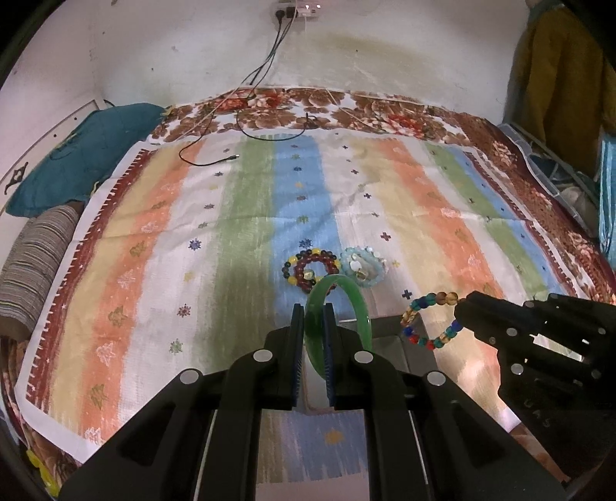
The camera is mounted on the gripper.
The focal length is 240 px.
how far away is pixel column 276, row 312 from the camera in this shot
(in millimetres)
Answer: 306 millimetres
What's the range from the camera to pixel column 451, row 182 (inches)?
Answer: 22.6 inches
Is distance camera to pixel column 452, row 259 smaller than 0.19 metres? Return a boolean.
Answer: false
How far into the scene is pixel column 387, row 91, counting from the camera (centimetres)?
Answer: 81.7 centimetres
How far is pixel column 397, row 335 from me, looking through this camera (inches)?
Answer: 11.0 inches
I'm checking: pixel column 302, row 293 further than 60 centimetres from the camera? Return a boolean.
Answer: false
